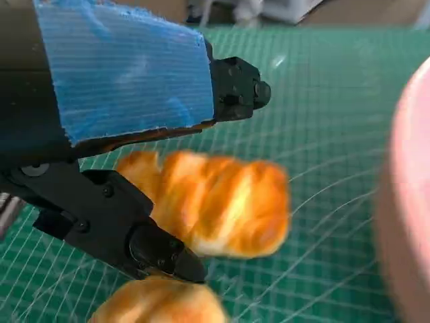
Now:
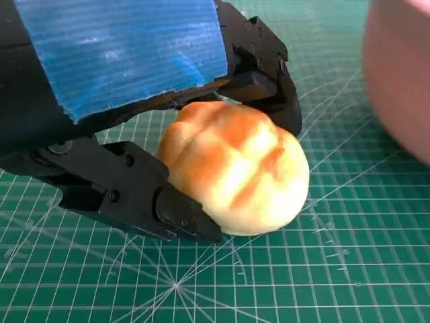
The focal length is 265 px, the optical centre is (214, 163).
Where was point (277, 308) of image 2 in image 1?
out of view
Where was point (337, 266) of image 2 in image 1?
out of view
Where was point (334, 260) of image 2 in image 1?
out of view
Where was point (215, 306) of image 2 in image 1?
out of view
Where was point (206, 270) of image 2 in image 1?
out of view
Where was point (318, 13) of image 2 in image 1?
[377, 55]
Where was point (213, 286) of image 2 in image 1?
out of view
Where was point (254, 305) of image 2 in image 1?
out of view
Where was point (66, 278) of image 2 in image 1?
out of view
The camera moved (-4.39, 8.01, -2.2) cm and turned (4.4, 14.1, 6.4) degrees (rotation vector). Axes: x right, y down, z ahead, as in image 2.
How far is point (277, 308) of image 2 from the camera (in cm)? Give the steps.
Match in image 1: out of view, so can't triangulate
Depth ≈ 12.3 cm
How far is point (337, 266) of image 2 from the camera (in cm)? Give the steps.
Match in image 1: out of view, so can't triangulate
Depth ≈ 13.5 cm
